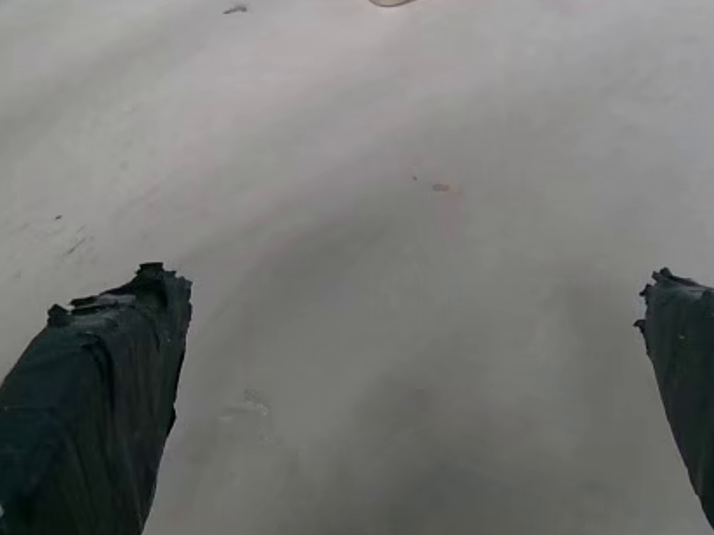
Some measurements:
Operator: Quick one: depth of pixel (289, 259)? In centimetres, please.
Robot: From the viewpoint of this photo, pixel (289, 259) is 16.0cm away.
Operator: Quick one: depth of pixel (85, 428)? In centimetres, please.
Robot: From the viewpoint of this photo, pixel (85, 428) is 6.7cm away.
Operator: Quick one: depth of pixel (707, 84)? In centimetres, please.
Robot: From the viewpoint of this photo, pixel (707, 84) is 18.4cm away.
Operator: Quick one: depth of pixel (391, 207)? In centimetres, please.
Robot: From the viewpoint of this photo, pixel (391, 207) is 16.7cm away.
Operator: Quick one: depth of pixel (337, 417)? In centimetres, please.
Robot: From the viewpoint of this photo, pixel (337, 417) is 13.3cm away.
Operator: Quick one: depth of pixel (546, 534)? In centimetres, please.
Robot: From the viewpoint of this photo, pixel (546, 534) is 11.5cm away.
